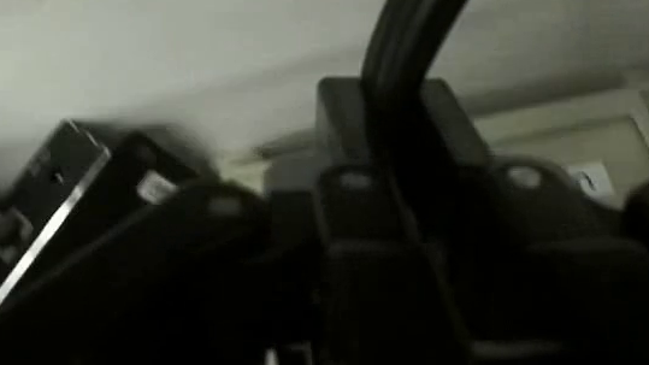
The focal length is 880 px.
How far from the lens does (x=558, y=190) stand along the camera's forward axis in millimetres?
126

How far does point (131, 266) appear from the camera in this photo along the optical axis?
0.351 feet

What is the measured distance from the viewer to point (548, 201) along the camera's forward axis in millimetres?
124

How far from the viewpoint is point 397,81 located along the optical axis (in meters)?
0.15
